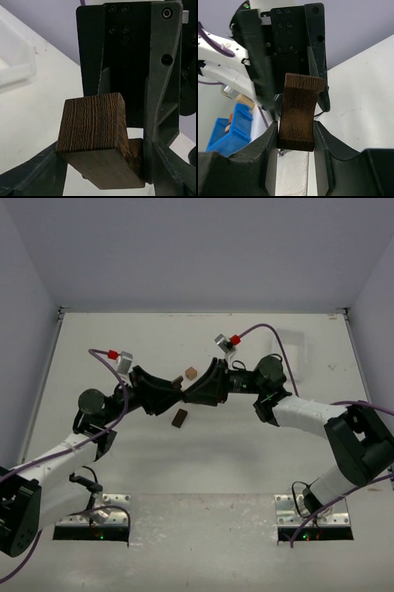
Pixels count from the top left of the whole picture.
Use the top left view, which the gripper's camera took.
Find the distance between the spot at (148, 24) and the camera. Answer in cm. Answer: 21.4 cm.
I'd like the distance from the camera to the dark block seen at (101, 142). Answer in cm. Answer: 12.5 cm.
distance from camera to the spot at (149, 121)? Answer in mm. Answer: 176 mm.
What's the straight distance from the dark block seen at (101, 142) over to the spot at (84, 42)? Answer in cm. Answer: 11.1 cm.
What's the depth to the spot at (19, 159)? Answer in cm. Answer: 45.2 cm.
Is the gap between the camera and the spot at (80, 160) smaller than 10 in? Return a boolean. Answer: True
